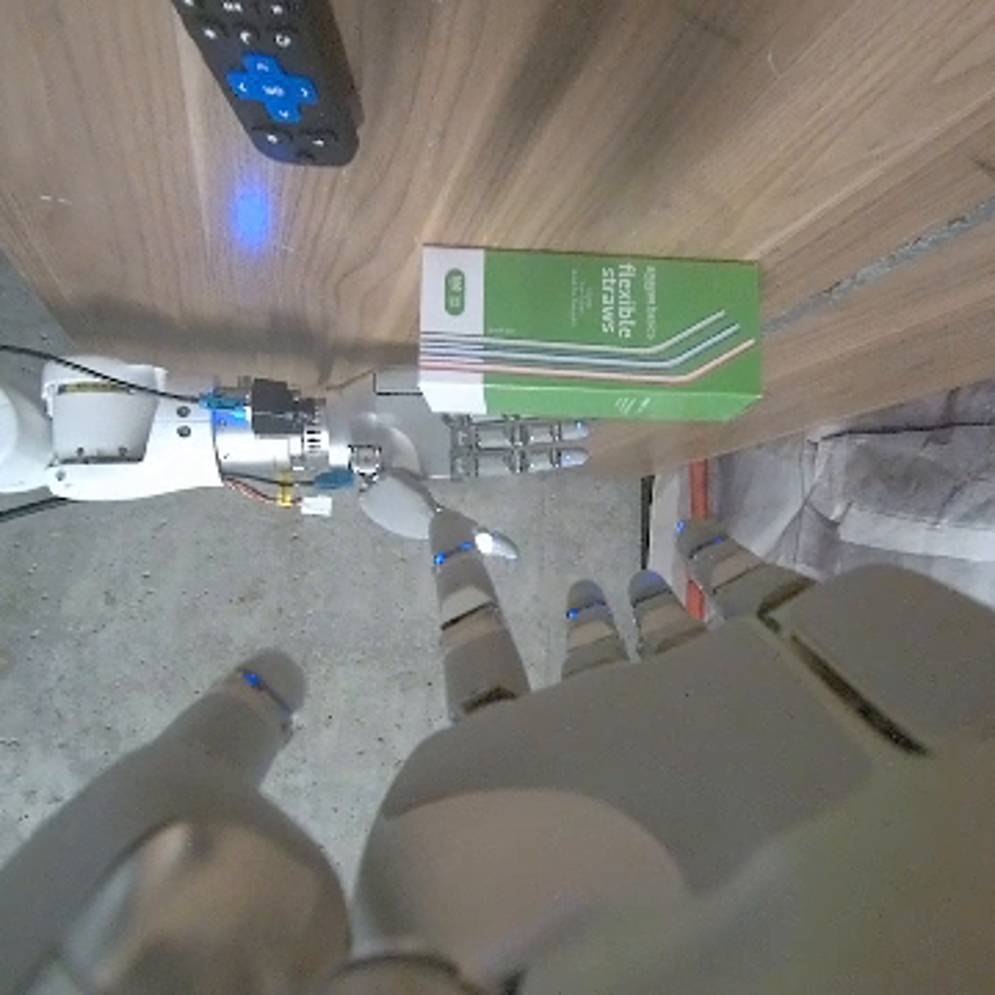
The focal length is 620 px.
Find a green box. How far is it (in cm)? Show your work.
Position in the image: (567, 333)
Endpoints: (422, 329), (757, 341)
Apparent size = √((757 − 422)² + (341 − 329)²) = 335 px
Actual size ≈ 19.0 cm
Distance = focal length × actual size ÷ apparent size = 620 × 19.0 ÷ 335 = 35.2 cm
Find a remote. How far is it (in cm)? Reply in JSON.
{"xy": [266, 40], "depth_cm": 19.7}
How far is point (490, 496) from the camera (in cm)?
100.7
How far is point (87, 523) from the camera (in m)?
0.74
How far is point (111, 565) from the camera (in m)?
0.75
